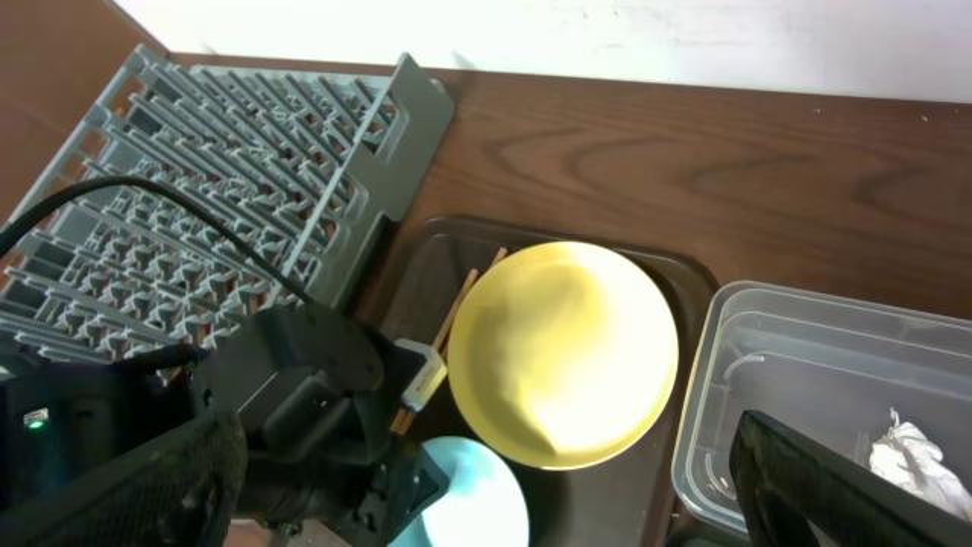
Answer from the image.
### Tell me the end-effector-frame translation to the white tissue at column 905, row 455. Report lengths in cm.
right: 25.4 centimeters, down: 15.1 centimeters, forward: 15.1 centimeters

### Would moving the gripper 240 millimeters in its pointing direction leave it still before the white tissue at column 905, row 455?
no

